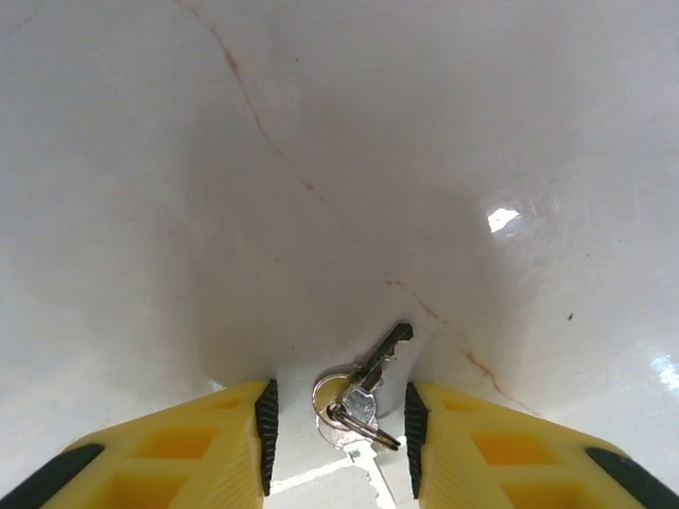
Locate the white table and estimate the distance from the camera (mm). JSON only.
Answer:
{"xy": [212, 159], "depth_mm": 73}

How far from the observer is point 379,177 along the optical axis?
0.242 ft

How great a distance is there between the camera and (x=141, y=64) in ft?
0.220

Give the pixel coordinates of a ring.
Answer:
(337, 408)

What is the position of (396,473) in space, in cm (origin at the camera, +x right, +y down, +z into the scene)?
(1.5, 5.5, 10.4)

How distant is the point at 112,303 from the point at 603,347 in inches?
4.05

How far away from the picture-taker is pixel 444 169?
73mm

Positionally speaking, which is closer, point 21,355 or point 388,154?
point 388,154

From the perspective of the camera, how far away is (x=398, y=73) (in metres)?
0.067

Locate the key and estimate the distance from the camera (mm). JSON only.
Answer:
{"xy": [384, 350], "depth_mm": 86}

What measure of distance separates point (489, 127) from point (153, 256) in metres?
0.066

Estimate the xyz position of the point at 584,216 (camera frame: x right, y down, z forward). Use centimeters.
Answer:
(4.5, -0.7, 7.5)

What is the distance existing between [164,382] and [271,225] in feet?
0.153

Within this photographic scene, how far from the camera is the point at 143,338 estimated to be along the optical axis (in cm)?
8.9

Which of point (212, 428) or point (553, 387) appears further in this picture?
point (553, 387)

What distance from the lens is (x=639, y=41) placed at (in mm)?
64

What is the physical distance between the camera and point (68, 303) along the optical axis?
8.6 cm

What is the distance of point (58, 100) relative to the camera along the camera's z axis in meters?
0.070
